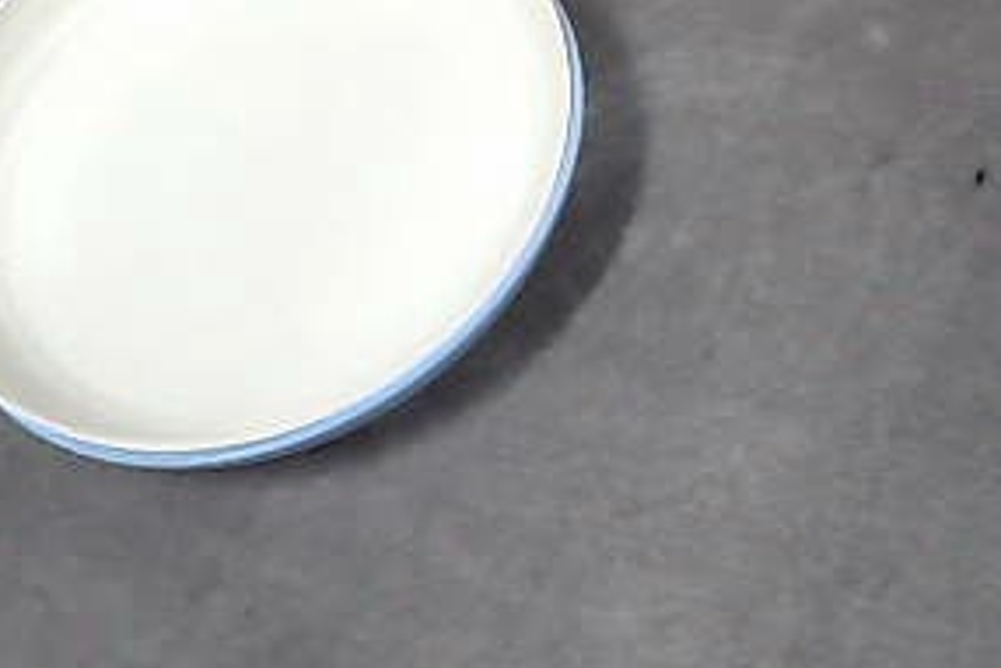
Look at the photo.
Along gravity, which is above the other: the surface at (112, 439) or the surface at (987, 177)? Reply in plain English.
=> The surface at (112, 439) is higher.
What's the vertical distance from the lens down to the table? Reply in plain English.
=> It's 0.353 metres up.
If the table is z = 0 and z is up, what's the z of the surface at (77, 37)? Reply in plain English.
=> Its height is 0.017 metres.
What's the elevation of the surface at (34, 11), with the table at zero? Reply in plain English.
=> It's 0.027 metres up.
